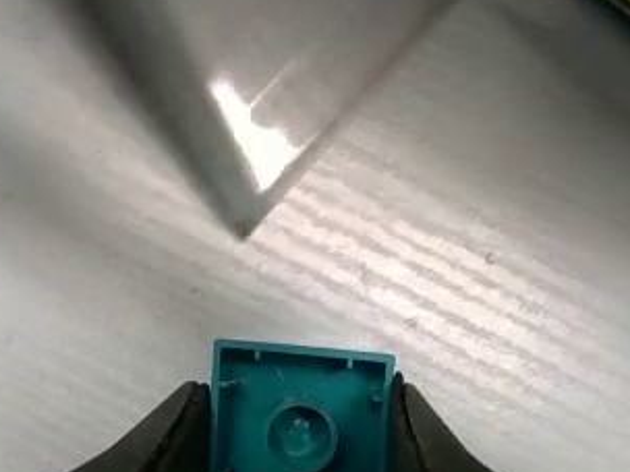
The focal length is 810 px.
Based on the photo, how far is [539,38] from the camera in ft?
0.568

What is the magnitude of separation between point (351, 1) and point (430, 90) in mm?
25

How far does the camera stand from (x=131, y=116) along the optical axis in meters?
0.170

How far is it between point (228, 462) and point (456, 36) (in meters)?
0.099

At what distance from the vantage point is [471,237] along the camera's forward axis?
0.167m

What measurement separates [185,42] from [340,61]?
32 mm

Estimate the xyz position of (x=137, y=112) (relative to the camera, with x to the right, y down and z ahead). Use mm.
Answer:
(-36, -25, 170)

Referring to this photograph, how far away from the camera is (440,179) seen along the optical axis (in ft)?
0.552

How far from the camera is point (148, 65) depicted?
0.172 meters

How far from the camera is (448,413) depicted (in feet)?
0.528

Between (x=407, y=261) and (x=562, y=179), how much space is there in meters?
0.037

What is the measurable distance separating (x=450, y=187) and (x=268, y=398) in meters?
0.059

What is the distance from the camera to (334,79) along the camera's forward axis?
17.1 centimetres

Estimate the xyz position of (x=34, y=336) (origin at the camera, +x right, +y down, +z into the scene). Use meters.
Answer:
(-0.056, 0.020, 0.163)

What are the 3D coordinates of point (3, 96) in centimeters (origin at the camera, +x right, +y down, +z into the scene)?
(-6.4, -2.8, 17.0)

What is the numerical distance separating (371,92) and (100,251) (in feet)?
0.211

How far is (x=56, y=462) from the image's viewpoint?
15.9 centimetres

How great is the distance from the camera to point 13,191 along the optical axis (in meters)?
0.167
